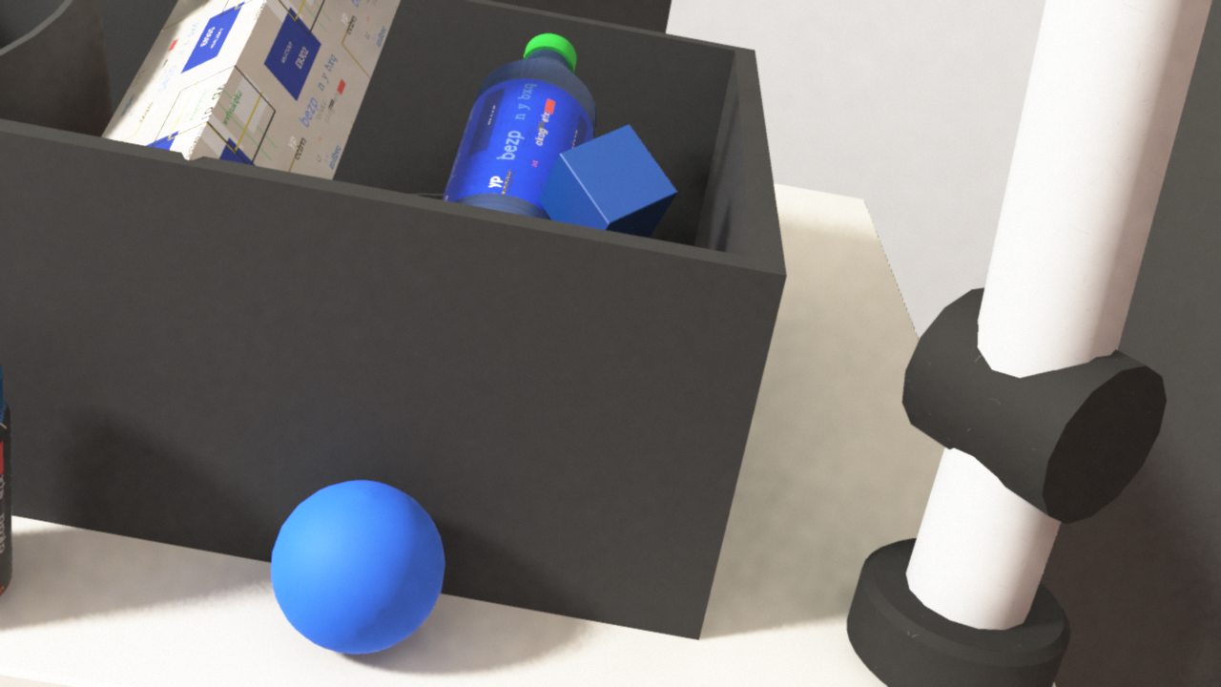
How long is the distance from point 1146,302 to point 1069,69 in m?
0.513

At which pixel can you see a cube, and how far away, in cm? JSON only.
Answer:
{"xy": [609, 186], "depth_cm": 62.3}

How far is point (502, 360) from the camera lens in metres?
0.543

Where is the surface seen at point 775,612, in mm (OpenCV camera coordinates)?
(74, 120, 620)

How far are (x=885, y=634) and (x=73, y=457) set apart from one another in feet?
1.132

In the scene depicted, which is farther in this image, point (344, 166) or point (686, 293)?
point (344, 166)

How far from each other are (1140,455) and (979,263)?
2671 millimetres

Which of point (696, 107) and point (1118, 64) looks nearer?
point (1118, 64)

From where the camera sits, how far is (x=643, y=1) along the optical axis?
3.647 ft

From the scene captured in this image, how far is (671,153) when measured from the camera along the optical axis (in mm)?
903

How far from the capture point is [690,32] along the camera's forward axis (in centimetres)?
341.7

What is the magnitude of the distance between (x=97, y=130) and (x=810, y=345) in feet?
1.517

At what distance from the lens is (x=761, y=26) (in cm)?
330.1

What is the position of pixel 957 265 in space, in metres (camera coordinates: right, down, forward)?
(0.794, -0.178, 3.169)

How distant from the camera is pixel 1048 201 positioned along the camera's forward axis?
1.627ft

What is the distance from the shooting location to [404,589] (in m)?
0.516

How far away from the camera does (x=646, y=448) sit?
55.5 centimetres

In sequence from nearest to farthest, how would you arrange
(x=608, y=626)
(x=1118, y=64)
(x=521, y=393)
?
(x=1118, y=64) < (x=521, y=393) < (x=608, y=626)
